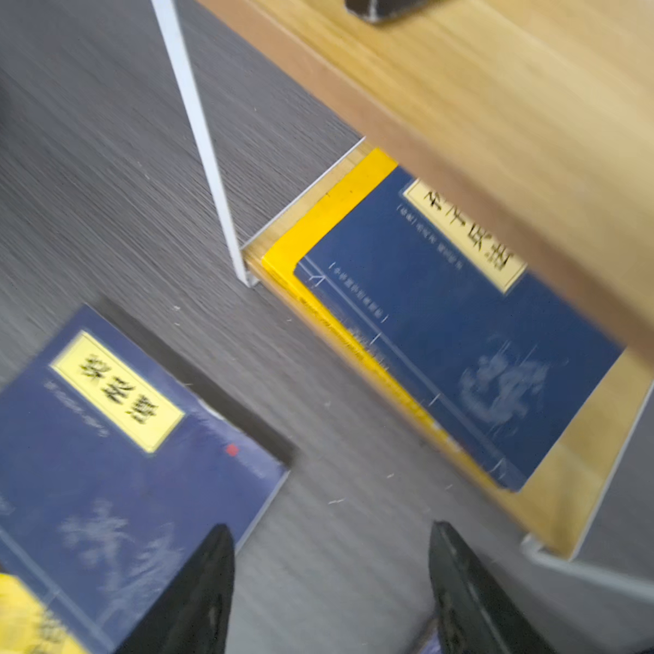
- Counting items across the picture from one side, which side, right or left, should you count from for the navy book near (456,339) to be counted before the yellow book near (326,216)?
= right
- Scanning the photo from top to bottom, do you reach the navy book near (456,339) before the yellow book near (326,216)?
= no
- In this photo, which way should my eyes move to go from the navy book near (456,339) to the yellow book near (326,216), right or left?
= left
